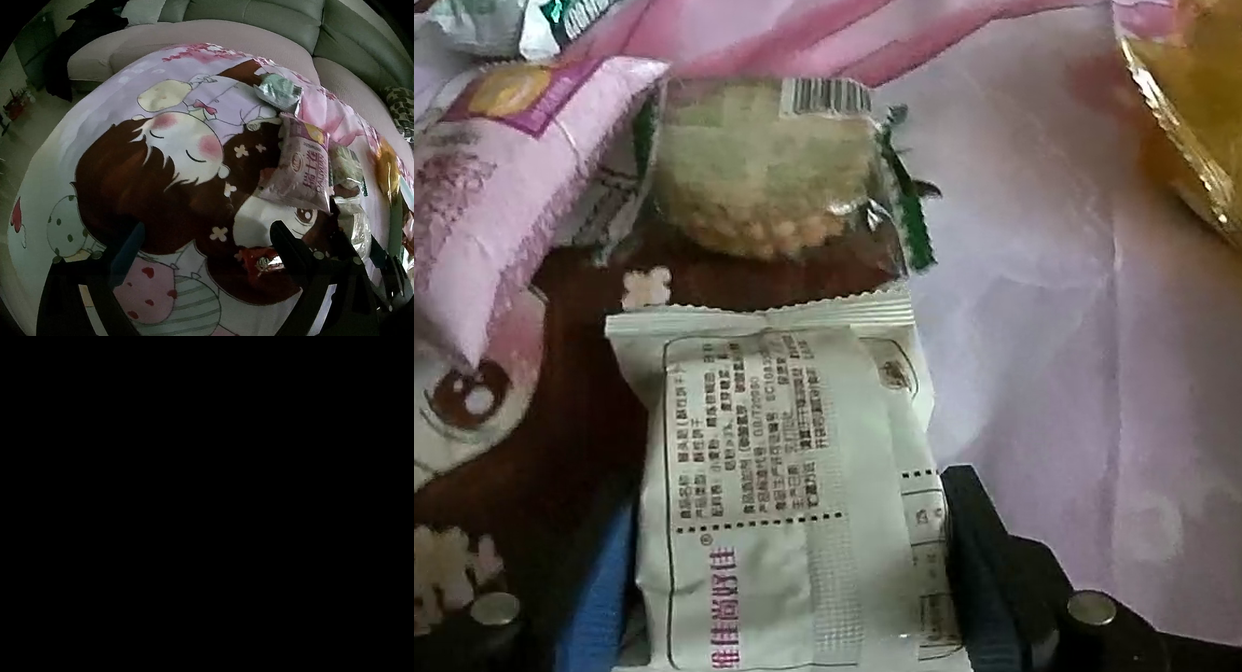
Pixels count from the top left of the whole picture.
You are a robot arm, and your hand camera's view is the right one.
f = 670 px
| front-most of the surface at (1073, 434), the white snack packet at pixel (785, 498) | the white snack packet at pixel (785, 498) |
| the golden packet at pixel (1232, 121) camera range | 131 mm |
| farther target (the surface at (624, 2), the pink packet at pixel (472, 218)) | the surface at (624, 2) |
| measured depth of the surface at (1109, 506) | 117 mm |
| sensor-to-surface at (1051, 352) distance | 136 mm |
| camera depth of the surface at (445, 137) | 136 mm |
